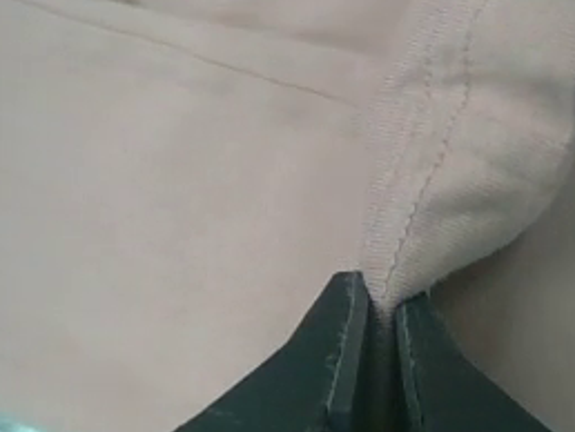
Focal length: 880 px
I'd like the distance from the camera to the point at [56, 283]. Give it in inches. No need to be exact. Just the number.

10

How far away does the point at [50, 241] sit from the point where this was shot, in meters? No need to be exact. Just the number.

0.25

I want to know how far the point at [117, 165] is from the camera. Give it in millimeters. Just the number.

241

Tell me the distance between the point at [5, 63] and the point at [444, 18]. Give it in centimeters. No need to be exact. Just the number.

16

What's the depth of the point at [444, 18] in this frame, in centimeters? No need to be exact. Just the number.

14

